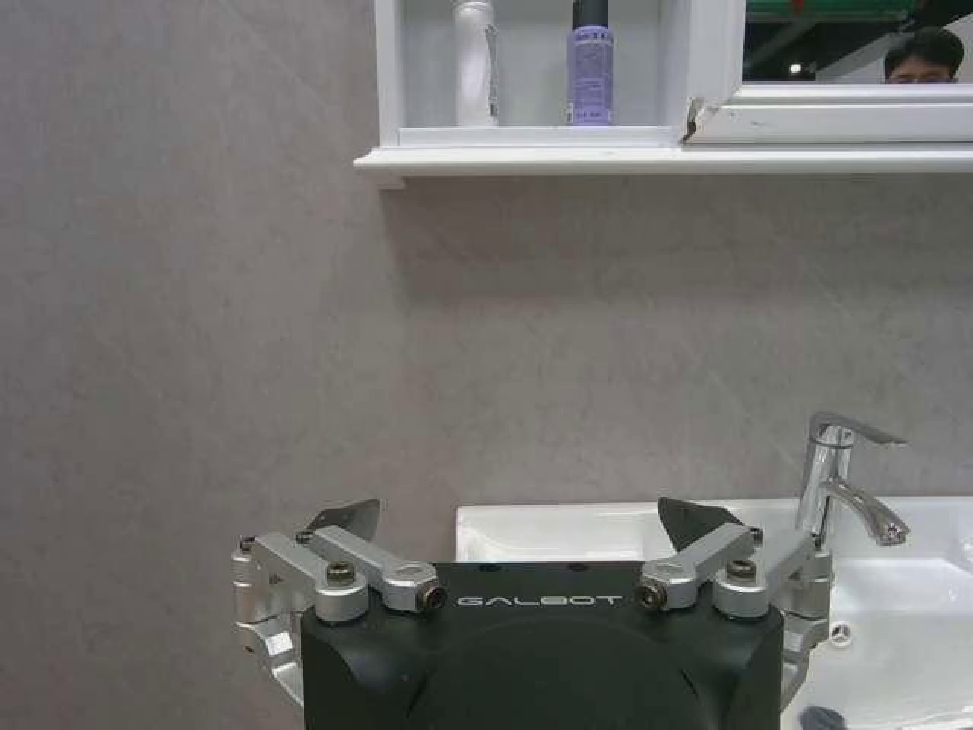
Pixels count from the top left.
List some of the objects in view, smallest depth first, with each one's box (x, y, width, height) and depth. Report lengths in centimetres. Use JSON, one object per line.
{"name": "white wall cabinet", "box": [354, 0, 619, 187], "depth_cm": 54.0}
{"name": "white bottle", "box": [453, 0, 46, 126], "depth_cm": 55.5}
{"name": "purple bottle", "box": [567, 0, 47, 126], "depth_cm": 55.6}
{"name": "mirror", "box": [743, 0, 230, 84], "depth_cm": 56.0}
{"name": "chrome faucet", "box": [797, 412, 112, 137], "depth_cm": 61.2}
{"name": "white sink", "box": [456, 497, 517, 233], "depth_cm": 61.4}

